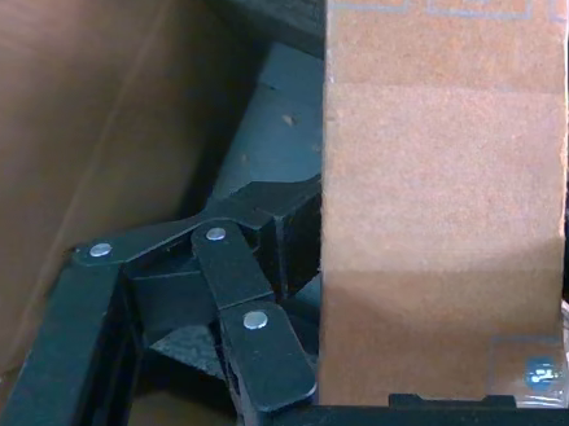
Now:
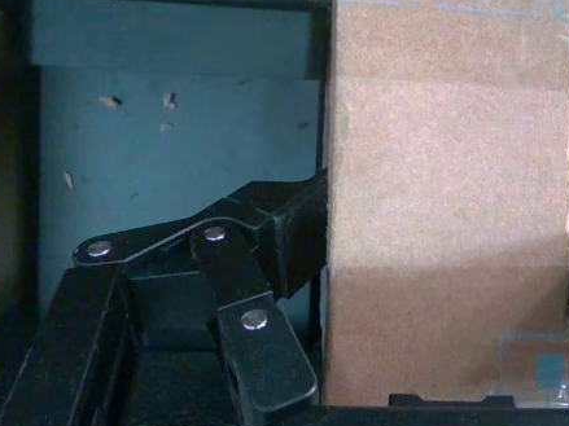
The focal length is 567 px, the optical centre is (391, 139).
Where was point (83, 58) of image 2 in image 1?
[288, 87]
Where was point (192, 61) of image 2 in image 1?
hidden
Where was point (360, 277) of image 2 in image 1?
moved
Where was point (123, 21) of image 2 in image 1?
[321, 73]
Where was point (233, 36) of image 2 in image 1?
hidden
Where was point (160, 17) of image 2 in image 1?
hidden
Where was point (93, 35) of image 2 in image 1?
[300, 75]
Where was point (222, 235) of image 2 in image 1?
on the gripper
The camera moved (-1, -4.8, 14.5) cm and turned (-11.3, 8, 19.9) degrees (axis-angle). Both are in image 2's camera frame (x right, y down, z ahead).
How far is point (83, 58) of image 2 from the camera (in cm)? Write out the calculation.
Match in image 1: (288, 87)
Lens distortion: small
Without the rotation = (288, 87) rotated by (11.3, -8, -19.9) degrees = (167, 25)
Disparity in x = 167 - 83 = 84 px
Pixels from centre = 167 - 391 = -224 px
Depth = (focal length * move right - pixels from centre * move ahead) / disparity = (567 * (-1) - (-224) * 14.5) / 84 = (-567 - (-3248)) / 84 = 2681 / 84 = 31.9 cm
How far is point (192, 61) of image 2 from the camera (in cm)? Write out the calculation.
Match in image 1: hidden, so can't triangulate
Estimated depth ~ 31.9 cm
